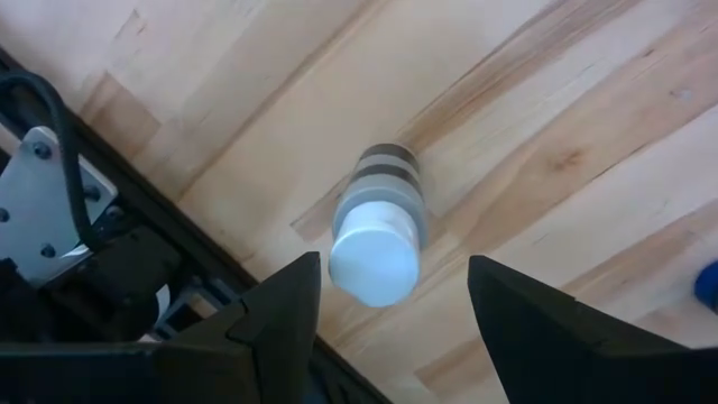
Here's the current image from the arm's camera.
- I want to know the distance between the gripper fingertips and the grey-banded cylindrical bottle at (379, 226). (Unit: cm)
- roughly 1.6 centimeters
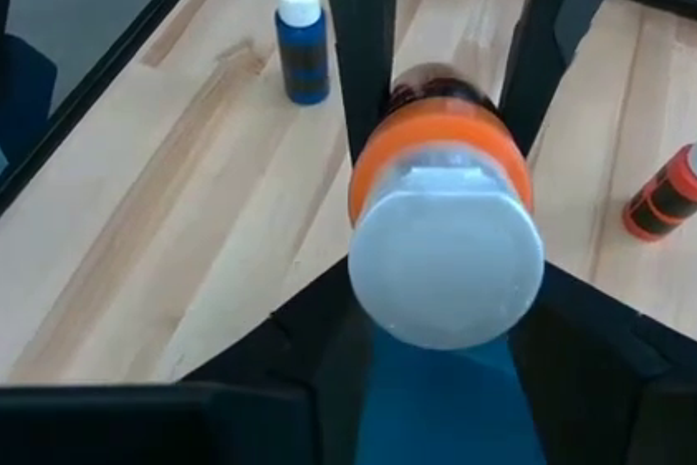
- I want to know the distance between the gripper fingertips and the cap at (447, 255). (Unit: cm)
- roughly 3.7 centimeters
